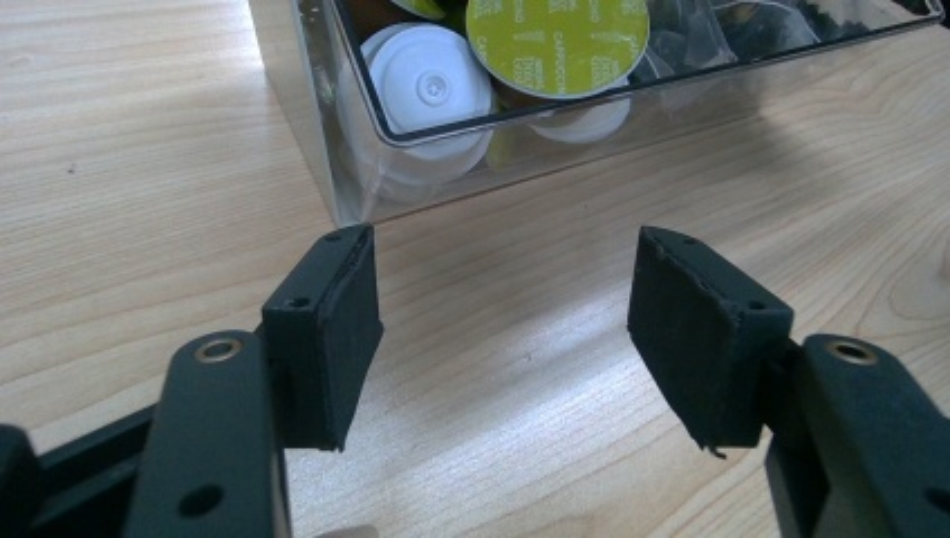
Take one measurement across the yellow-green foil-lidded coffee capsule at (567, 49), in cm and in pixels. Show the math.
True size ≈ 4.9 cm
Endpoints: (473, 49), (644, 49)
Size in pixels = 644 − 473 = 171 px
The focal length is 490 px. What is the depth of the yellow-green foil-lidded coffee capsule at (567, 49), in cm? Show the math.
Distance = focal length × true size / size in pixels = 490 × 4.9 / 171 = 14.0 cm
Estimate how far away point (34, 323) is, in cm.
16.0
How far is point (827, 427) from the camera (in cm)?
5.5
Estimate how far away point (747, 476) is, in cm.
15.8
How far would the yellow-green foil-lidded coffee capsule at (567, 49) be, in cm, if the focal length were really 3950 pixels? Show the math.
Distance = focal length × true size / size in pixels = 3950 × 4.9 / 171 = 113.2 cm
